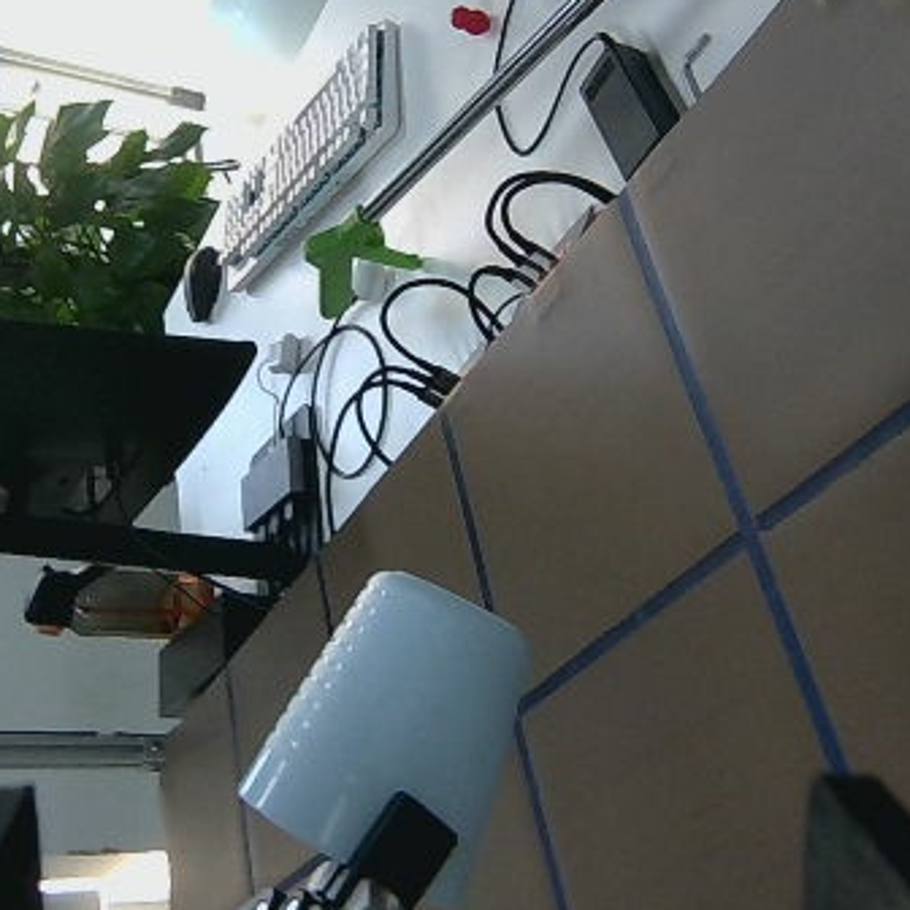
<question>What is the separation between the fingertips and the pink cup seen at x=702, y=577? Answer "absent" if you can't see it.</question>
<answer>absent</answer>
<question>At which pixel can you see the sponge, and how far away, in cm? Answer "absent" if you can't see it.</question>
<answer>absent</answer>
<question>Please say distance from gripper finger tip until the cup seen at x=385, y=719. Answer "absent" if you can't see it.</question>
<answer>27.7 cm</answer>
